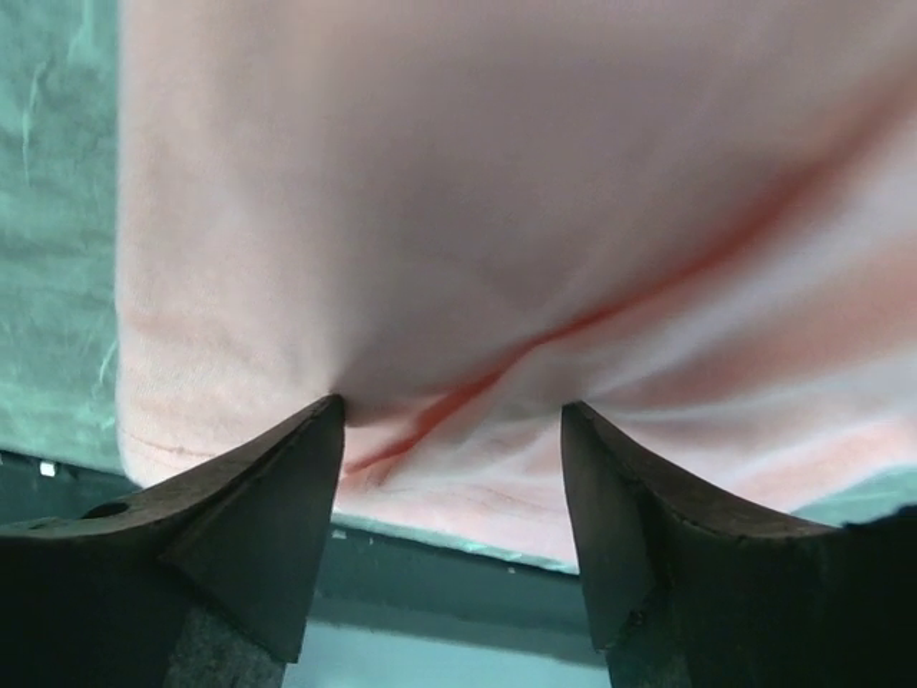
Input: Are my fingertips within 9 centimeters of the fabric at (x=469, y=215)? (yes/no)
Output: yes
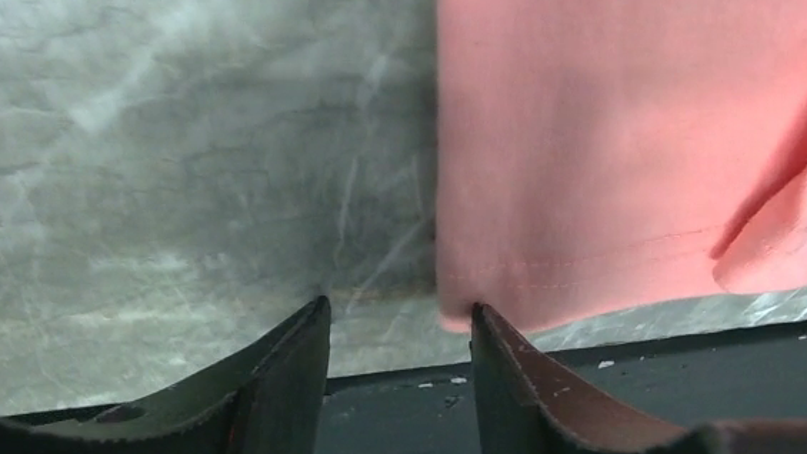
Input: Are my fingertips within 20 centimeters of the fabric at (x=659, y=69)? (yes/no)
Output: yes
